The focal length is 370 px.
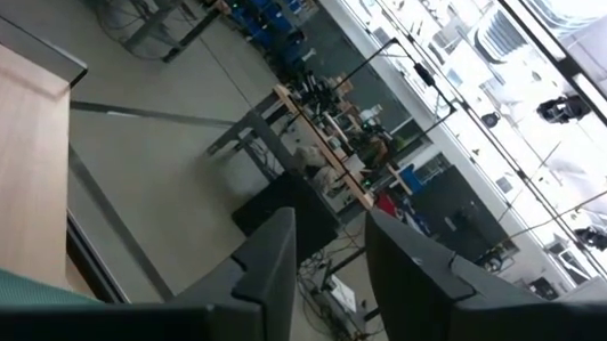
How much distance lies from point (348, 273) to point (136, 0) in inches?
122.24

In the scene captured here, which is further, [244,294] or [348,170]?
[348,170]

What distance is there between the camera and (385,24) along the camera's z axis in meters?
4.32

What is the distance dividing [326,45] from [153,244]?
3.34m

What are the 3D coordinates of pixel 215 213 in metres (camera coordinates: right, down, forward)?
(-0.627, 0.305, 2.650)

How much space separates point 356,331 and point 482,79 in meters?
3.06

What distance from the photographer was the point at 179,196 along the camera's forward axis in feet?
7.97

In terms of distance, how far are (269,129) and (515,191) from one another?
2.97 meters

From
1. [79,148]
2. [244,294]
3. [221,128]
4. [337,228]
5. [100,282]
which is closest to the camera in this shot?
[244,294]

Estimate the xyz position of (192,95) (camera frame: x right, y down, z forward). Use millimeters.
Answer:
(-1094, -741, 3637)

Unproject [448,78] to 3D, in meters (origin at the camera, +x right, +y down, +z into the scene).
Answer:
(1.684, -1.072, 4.271)

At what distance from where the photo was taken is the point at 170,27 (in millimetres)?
3476

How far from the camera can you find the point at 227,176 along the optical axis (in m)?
3.16

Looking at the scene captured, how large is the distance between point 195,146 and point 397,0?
2919mm

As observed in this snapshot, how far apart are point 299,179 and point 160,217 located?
3.274 ft

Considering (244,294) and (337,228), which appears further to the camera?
(337,228)

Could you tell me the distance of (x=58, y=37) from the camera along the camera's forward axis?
2.40 meters

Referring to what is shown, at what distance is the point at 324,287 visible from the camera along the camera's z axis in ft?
9.97

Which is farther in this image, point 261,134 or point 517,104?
point 517,104

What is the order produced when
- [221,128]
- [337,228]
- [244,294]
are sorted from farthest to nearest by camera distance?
[221,128] → [337,228] → [244,294]

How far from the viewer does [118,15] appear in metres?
3.12

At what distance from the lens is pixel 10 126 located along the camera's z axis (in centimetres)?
33.9

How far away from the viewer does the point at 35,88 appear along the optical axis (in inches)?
15.68
